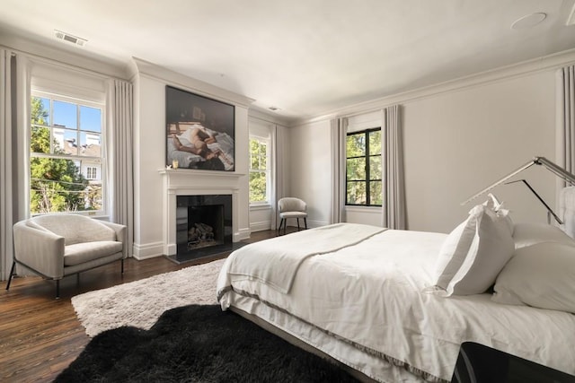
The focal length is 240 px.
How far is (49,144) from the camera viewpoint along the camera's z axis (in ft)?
10.4

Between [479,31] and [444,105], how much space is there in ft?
5.05

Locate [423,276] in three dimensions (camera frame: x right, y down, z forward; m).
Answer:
(0.71, 0.45, 1.26)

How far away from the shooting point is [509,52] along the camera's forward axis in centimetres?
324

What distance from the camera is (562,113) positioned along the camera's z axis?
322 centimetres

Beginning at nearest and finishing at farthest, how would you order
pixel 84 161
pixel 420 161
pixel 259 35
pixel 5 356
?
pixel 5 356 < pixel 259 35 < pixel 84 161 < pixel 420 161

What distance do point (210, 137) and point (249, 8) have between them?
2.32 metres

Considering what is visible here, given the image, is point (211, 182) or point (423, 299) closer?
point (423, 299)

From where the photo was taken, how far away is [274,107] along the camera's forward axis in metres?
5.43

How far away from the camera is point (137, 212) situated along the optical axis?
11.8 feet

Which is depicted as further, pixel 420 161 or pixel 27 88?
pixel 420 161

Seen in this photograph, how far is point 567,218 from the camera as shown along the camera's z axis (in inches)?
89.1

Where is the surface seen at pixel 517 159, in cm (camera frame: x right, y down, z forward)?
(342, -48, 360)

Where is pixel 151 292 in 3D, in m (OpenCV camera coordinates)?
(-1.32, 0.99, 2.35)

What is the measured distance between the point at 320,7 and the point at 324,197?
4026mm

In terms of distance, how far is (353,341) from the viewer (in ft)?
4.05

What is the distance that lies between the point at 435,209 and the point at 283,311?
3.83m

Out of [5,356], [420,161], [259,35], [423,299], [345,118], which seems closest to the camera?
[423,299]

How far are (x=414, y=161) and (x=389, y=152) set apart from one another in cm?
48

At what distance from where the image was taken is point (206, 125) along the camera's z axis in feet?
14.0

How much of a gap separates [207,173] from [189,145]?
0.54 meters

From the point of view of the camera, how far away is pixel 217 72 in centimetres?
378

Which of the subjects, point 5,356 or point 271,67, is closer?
point 5,356
